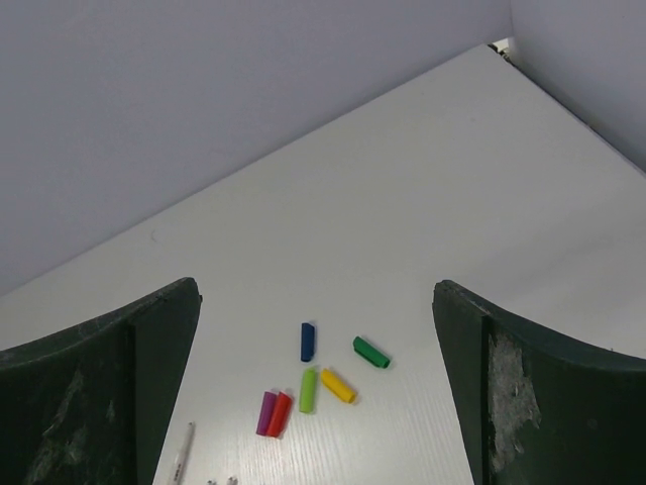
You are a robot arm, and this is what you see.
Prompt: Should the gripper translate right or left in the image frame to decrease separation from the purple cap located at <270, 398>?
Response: left

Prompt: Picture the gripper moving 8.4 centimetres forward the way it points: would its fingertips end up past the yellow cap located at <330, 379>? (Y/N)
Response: Y

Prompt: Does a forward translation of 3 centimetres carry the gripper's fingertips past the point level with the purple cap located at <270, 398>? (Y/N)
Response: N

